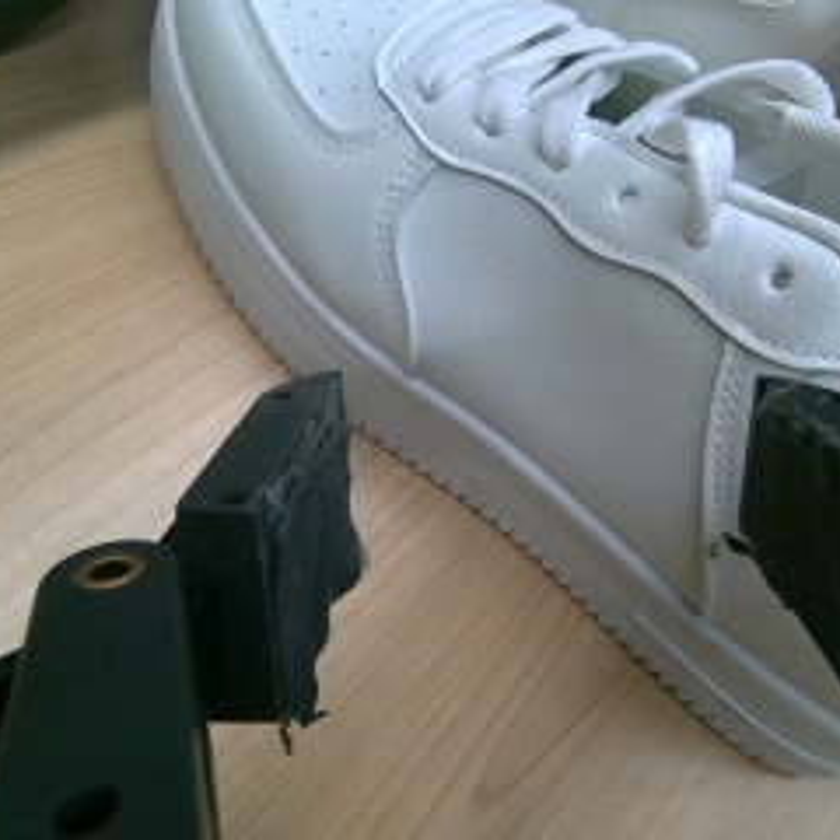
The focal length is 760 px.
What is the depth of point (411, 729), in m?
0.169
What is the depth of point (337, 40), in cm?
16.7
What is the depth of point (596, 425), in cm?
15.2
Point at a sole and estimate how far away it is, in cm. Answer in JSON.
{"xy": [768, 719], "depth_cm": 17.2}
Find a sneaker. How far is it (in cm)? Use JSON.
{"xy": [551, 271], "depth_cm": 14.8}
